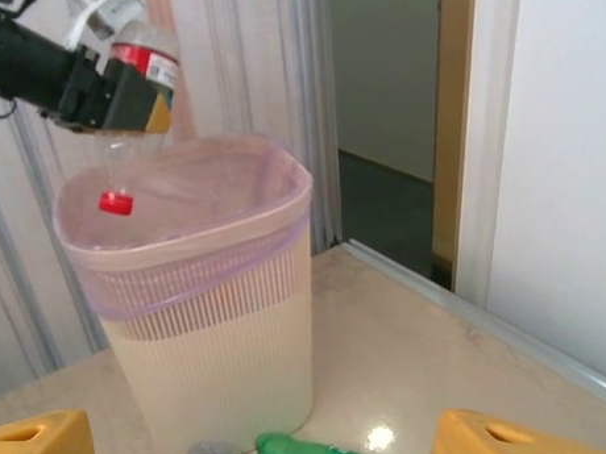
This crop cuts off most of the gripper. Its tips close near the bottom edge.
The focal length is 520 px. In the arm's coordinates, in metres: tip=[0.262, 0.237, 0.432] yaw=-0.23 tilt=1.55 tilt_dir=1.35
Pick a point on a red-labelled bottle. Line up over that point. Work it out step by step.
Red-labelled bottle: pixel (140, 41)
Spot straight below the gripper: below the picture
Gap right in the picture ≈ -0.106 m
Gap up in the picture ≈ 0.405 m
Picture right, in the arm's axes = (cos(yaw), sin(yaw)) = (cos(-0.23), sin(-0.23)) = (0.974, -0.228)
Picture up, in the arm's axes = (-sin(yaw), cos(yaw)) = (0.228, 0.974)
Move = gap right × picture right + gap up × picture up = -0.106 × (0.974, -0.228) + 0.405 × (0.228, 0.974) = (-0.011, 0.419) m
Target = tip + move = (0.262, 0.237) + (-0.011, 0.419) = (0.251, 0.656) m
Distance to move = √((-0.011)² + 0.419²) = 0.419 m
Lined up to begin with (within 0.02 m)? 0.419 ≥ 0.02, so no
